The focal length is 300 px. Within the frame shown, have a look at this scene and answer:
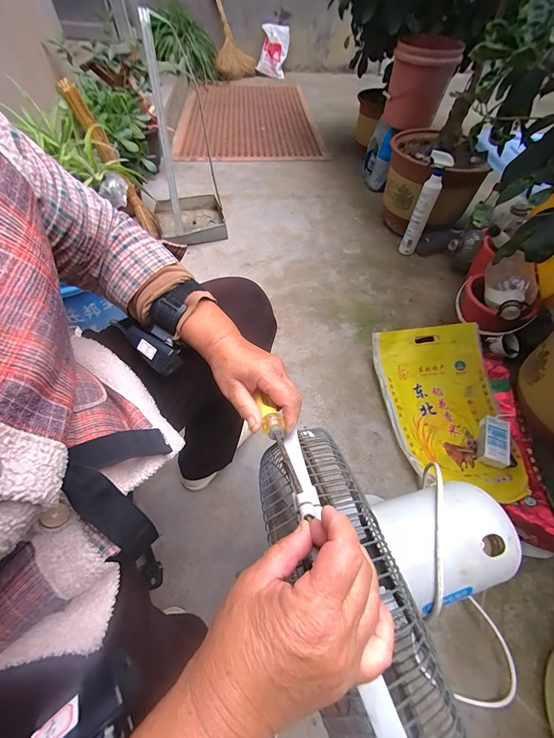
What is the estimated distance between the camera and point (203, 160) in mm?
1733

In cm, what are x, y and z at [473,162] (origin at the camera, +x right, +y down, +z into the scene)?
(70.9, -74.8, 108.6)

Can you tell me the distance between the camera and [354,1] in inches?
51.56

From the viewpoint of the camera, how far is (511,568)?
0.979 ft

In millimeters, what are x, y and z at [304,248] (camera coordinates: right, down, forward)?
(117, -508, 1270)

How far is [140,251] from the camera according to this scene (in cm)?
33.7

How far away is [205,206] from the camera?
1409 mm

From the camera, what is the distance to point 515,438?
767 mm

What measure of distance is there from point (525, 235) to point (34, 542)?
0.709m

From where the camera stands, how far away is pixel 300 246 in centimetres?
127.6

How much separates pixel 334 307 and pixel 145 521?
90.5cm

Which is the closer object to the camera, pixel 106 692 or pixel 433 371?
pixel 106 692

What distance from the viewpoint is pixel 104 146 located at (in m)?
0.917

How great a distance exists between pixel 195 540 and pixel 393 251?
127.1cm

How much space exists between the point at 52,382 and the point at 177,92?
2.604m

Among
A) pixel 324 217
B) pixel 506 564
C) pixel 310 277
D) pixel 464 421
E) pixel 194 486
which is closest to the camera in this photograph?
pixel 506 564

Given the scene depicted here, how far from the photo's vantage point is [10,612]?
22.2 centimetres

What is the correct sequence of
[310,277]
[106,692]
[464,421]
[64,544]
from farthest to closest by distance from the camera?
[310,277] > [464,421] > [64,544] > [106,692]

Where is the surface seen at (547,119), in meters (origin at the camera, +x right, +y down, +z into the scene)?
(0.407, -0.375, 0.452)

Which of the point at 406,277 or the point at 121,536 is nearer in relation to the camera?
the point at 121,536

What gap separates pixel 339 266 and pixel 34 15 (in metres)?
1.524

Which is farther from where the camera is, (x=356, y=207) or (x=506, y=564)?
(x=356, y=207)

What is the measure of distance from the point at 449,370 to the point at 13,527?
0.936 m
